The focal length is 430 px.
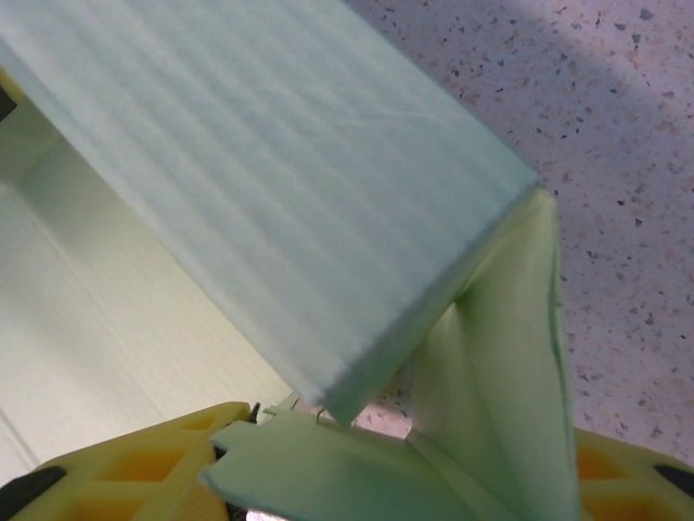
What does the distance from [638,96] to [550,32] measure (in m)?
0.037

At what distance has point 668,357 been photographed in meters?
0.135

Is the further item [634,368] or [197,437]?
[634,368]

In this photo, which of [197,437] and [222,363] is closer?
[197,437]

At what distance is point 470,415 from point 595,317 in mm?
88

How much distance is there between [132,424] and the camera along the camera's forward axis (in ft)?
0.518

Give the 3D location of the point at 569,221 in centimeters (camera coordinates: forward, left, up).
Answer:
(14.3, -7.5, 1.5)

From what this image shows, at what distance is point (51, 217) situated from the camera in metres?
0.167

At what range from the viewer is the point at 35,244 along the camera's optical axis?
0.549ft

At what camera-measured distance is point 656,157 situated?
141mm

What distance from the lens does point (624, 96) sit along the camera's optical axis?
144mm

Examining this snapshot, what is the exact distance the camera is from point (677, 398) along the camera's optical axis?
134mm

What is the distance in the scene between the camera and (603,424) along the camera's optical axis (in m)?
0.136

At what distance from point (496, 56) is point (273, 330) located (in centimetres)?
14.6

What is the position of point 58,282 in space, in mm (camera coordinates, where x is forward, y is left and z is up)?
(166, 114, -7)

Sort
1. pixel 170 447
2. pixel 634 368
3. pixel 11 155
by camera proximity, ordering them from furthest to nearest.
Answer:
1. pixel 11 155
2. pixel 634 368
3. pixel 170 447

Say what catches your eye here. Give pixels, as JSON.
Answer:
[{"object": "slanting end panel", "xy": [499, 358]}]

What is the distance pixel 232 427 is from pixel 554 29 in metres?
0.163
